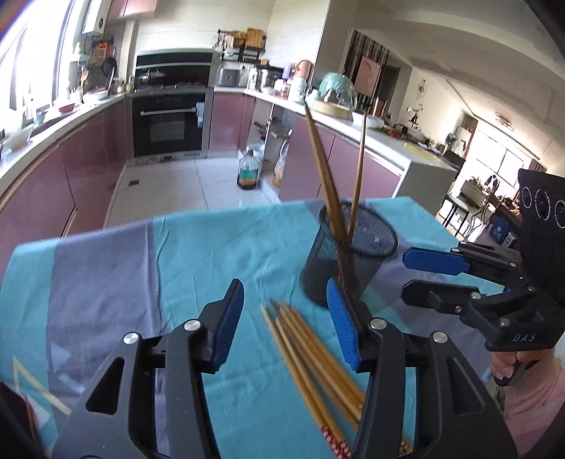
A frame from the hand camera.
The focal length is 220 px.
Depth estimate for pixel [252, 212], please.
Answer:
That's 1.1 feet.
Depth estimate for pixel [284, 321], please.
Answer:
That's 0.7 feet.
Depth estimate for pixel [287, 291], please.
Answer:
That's 0.8 feet.
Depth estimate for pixel [400, 96], please.
Answer:
That's 11.5 feet.
Depth estimate for pixel [243, 192], please.
Answer:
That's 5.8 feet.
Depth estimate for pixel [182, 66], please.
Answer:
That's 5.5 feet.
Compute the depth of pixel [399, 60] in camera coordinates.
Answer:
Somewhere near 9.4 feet.
